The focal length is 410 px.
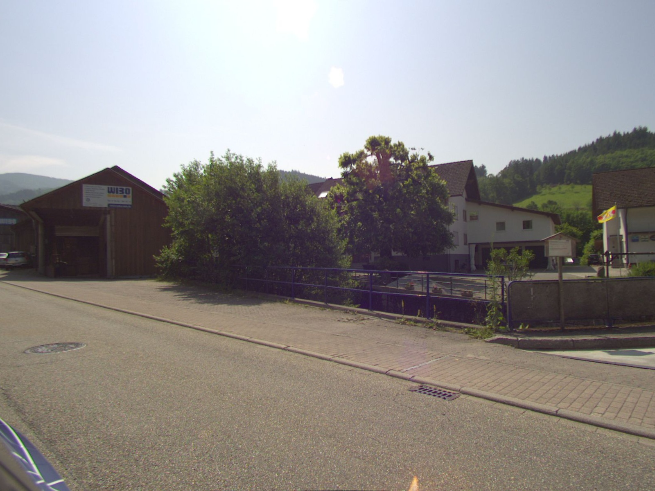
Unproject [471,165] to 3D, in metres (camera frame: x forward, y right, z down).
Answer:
(45.67, 16.45, -8.90)

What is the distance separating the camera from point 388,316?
80.2 ft

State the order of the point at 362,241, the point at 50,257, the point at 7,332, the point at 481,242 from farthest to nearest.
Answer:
the point at 481,242 > the point at 50,257 > the point at 362,241 > the point at 7,332

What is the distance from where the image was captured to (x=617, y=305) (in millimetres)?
7533

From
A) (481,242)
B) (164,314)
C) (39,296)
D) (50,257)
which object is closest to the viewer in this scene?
(164,314)

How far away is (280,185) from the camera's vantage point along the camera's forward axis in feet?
59.3

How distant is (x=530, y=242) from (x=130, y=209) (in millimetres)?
40691

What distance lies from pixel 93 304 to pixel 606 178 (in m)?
53.7

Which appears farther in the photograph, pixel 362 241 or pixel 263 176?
pixel 362 241

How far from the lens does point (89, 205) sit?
1158 inches

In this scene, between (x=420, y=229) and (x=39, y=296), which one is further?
(x=420, y=229)

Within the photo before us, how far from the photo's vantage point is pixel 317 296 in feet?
59.6

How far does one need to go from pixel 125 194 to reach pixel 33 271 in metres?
13.1

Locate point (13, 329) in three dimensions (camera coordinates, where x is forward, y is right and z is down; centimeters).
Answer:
(844, -623, 164)

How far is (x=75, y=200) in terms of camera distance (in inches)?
1144

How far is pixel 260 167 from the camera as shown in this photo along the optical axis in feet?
57.3

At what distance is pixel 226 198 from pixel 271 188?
1.88 meters

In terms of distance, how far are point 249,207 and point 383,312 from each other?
1242 centimetres

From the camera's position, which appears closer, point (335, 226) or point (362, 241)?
point (335, 226)

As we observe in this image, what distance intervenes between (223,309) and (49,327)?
13.9ft

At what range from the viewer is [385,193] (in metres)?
32.2

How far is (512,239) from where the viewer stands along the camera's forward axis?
46789 mm

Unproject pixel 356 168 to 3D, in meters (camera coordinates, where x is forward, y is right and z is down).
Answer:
(32.94, 2.37, -6.03)
